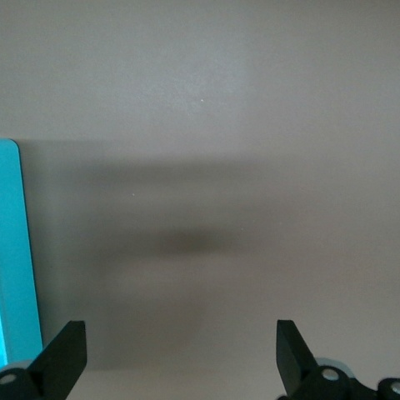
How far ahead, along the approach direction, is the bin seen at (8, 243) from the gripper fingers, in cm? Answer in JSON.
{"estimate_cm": 19.8}
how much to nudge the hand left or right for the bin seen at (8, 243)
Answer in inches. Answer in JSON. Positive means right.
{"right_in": -8.2}
